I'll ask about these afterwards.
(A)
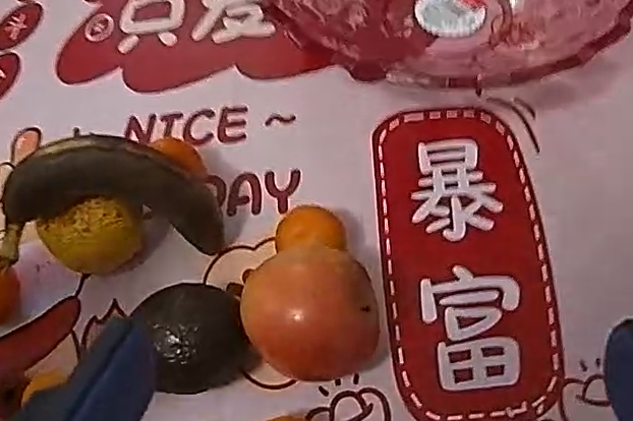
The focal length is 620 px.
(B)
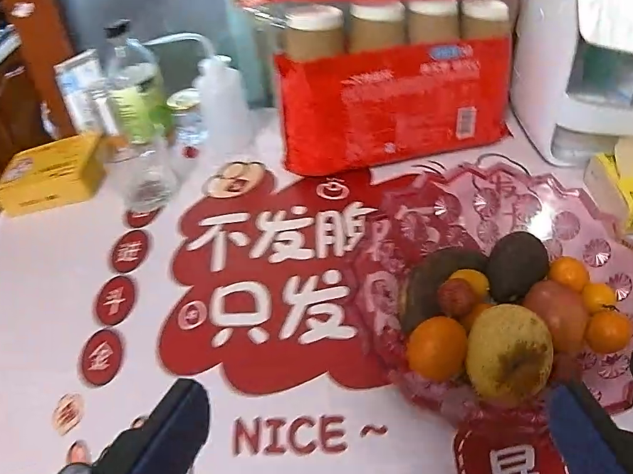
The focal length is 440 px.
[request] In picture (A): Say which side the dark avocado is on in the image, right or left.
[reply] left
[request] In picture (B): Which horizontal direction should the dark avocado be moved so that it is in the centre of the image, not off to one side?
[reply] left
